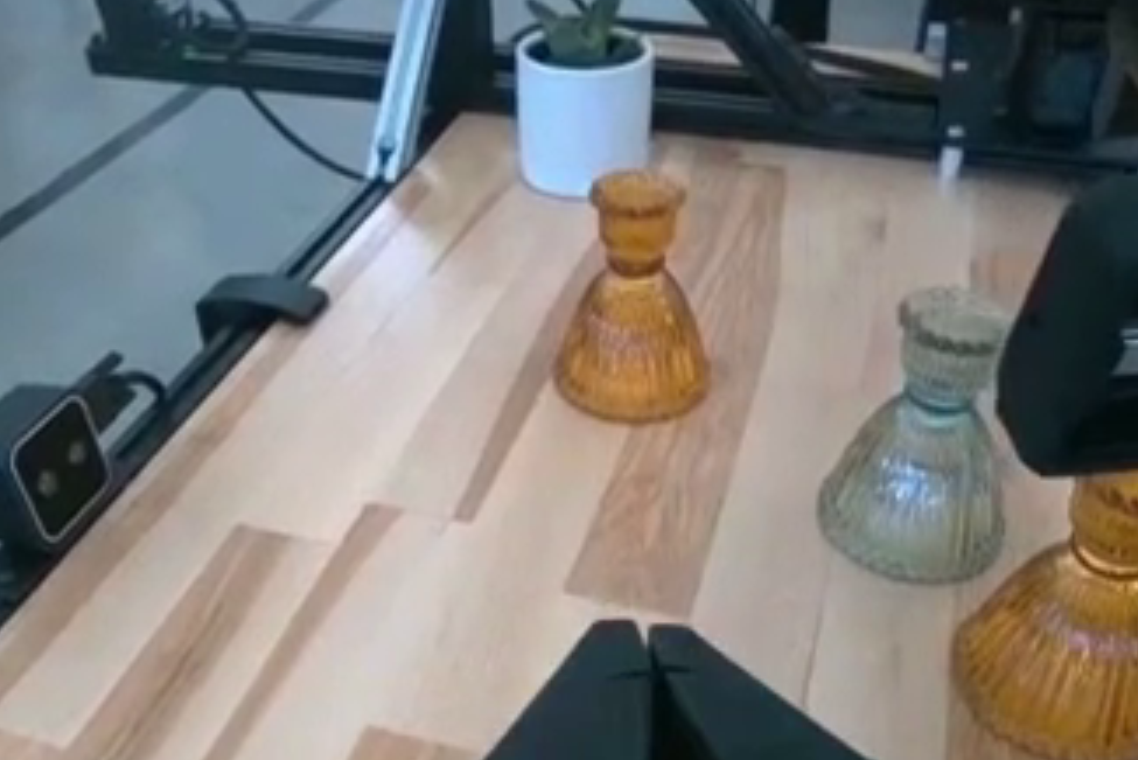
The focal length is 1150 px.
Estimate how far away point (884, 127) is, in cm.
66.0
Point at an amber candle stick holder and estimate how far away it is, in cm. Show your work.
Position in the image: (632, 351)
Endpoints: (633, 173), (633, 422)
Size in pixels = 422 - 173 = 249 px
Real size ≈ 9.9 cm
Distance = focal length * real size / size in pixels = 1150 * 9.9 / 249 = 45.7 cm
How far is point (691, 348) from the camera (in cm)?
48.4
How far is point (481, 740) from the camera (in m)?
0.353
